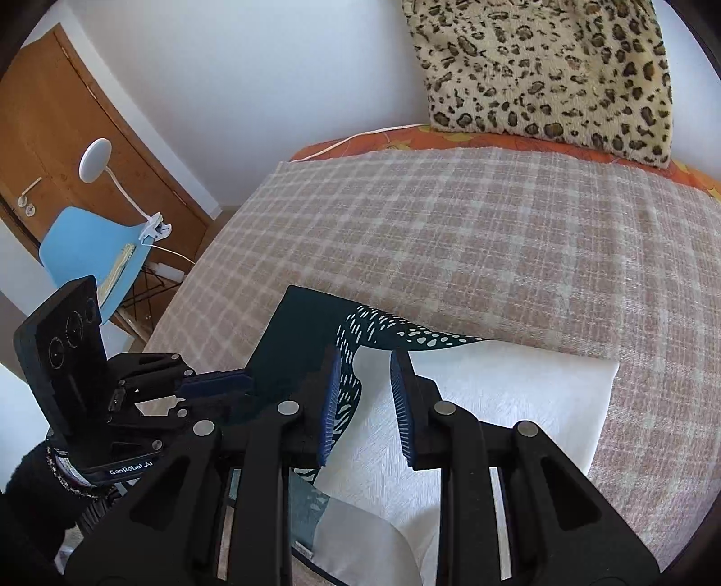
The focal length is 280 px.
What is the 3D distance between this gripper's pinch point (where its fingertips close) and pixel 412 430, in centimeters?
6.2

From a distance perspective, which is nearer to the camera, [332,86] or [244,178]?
[332,86]

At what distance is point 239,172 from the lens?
1001mm

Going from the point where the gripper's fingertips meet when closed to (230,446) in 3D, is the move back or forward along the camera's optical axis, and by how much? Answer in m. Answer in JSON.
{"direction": "back", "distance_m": 0.064}

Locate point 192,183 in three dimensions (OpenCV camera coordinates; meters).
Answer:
(-0.963, -0.603, 1.260)

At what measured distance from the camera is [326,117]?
1.988 feet

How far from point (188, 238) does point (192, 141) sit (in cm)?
60.5

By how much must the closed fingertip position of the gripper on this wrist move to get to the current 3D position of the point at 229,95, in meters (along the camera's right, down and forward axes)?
(-0.425, -0.654, 0.509)

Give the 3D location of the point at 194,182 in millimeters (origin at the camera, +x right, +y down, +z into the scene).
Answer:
(-948, -606, 1260)

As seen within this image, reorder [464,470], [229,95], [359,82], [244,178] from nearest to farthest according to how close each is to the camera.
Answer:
[464,470], [359,82], [229,95], [244,178]

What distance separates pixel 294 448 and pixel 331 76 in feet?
2.216

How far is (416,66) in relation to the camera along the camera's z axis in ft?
1.297

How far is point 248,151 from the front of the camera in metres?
0.851

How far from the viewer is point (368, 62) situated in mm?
425

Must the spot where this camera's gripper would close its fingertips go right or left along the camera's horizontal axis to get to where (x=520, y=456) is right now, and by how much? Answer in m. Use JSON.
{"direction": "right", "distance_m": 0.039}

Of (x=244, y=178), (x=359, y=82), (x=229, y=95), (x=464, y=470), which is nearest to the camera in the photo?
(x=464, y=470)

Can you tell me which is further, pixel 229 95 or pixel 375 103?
pixel 229 95

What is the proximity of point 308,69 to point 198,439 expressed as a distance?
704 mm

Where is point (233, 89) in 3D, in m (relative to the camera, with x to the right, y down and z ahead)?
(-0.398, -0.617, 0.611)

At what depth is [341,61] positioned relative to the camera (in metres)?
0.439

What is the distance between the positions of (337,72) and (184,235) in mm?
1292

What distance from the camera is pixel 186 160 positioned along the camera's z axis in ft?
3.572

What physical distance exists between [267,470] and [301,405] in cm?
2.8

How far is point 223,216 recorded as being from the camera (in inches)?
56.01

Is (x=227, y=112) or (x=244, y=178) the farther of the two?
(x=244, y=178)

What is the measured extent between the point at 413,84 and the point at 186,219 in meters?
1.423

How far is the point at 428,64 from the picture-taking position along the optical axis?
346 millimetres
